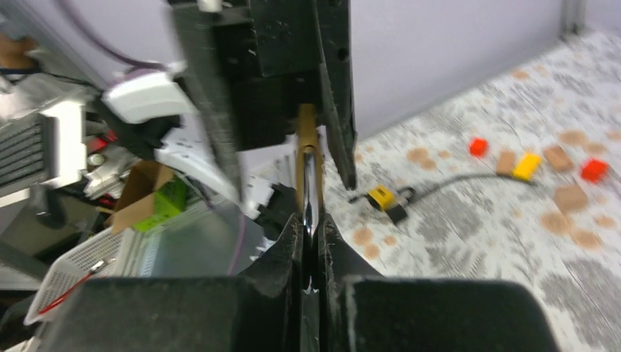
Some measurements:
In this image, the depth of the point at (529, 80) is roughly 68.0 centimeters.
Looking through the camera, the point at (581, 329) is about 37.5 centimeters away.
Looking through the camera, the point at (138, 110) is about 43.6 centimeters away.
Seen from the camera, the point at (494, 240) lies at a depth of 48.8 centimeters.
